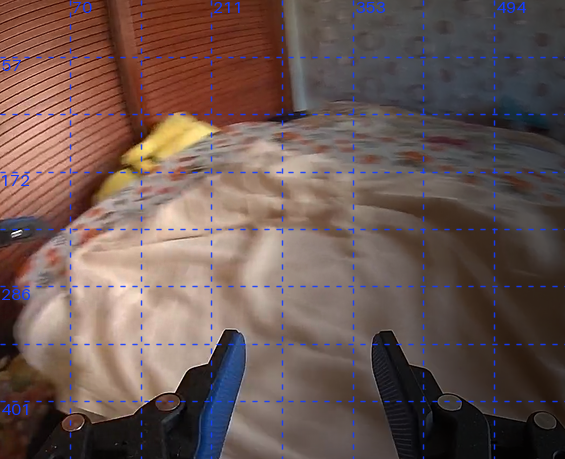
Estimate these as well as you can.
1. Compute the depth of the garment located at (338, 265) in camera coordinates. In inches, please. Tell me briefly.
12.4 inches or so.
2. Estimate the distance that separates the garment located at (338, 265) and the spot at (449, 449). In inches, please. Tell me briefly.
Best guess: 10.4 inches.
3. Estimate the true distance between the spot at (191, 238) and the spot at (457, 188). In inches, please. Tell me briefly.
Close to 13.4 inches.
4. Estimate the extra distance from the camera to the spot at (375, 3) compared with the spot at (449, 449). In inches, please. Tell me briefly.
The spot at (375, 3) sits 65.1 inches further back.
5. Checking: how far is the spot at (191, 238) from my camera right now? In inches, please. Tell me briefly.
Close to 15.1 inches.
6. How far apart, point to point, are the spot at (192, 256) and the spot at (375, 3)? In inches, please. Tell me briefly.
Estimated: 81.6 inches.
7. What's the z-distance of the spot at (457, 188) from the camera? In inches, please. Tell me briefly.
Its depth is about 15.9 inches.
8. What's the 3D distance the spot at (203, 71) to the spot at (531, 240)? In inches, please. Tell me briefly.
About 45.0 inches apart.
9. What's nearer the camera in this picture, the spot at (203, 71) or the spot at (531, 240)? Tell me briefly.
It looks like the spot at (531, 240) is nearer.
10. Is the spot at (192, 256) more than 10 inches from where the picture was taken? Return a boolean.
True
